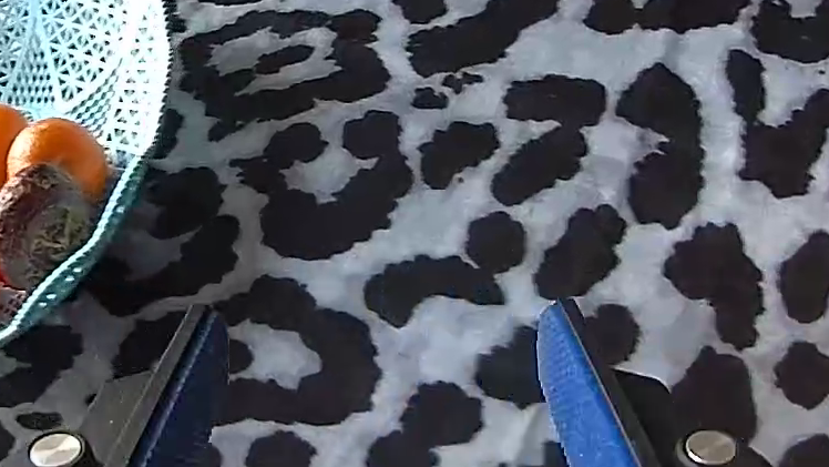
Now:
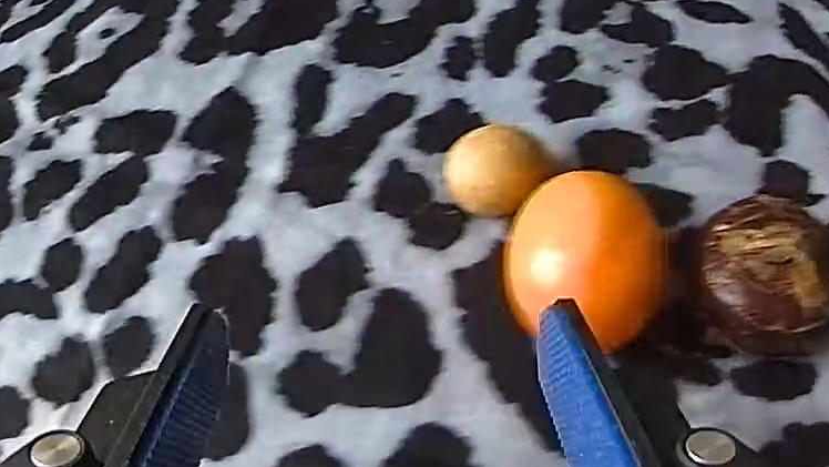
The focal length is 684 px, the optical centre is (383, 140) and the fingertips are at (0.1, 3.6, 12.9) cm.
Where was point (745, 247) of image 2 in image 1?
out of view
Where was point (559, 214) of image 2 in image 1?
out of view
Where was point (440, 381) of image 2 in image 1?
out of view
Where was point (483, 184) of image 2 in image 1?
out of view
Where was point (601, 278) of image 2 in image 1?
out of view
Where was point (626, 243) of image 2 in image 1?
out of view
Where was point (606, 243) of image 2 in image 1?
out of view
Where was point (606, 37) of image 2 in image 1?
out of view
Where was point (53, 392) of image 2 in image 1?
[508, 390]
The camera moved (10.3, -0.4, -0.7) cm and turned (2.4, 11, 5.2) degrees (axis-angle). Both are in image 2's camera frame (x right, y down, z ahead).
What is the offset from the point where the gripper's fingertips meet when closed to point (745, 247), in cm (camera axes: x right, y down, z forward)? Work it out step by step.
Same point in image 1: out of view, so can't triangulate
Depth ≈ 14.2 cm
Right of the camera ≈ 8.4 cm
Down from the camera ≈ 2.5 cm
Offset = (right, down, depth) − fingertips = (8.4, 2.5, 14.2) − (0.1, 3.6, 12.9) = (8.3, -1.1, 1.3) cm
Would closing now pinch that exact spot? no
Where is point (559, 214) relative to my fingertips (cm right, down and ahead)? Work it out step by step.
Same point in image 1: out of view, so can't triangulate
Depth ≈ 15.0 cm
Right of the camera ≈ 4.0 cm
Down from the camera ≈ 1.7 cm
Offset = (right, down, depth) − fingertips = (4.0, 1.7, 15.0) − (0.1, 3.6, 12.9) = (3.9, -1.9, 2.1) cm
Would closing now pinch that exact spot? no
